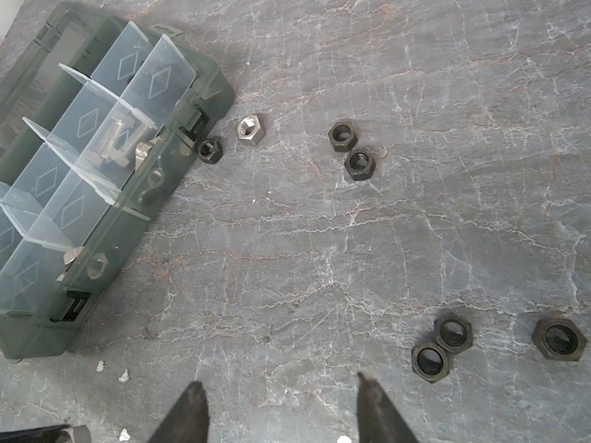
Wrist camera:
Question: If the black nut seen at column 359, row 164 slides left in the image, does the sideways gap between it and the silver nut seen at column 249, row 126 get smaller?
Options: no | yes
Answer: yes

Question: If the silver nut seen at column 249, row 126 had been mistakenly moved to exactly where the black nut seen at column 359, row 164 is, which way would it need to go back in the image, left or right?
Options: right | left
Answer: left

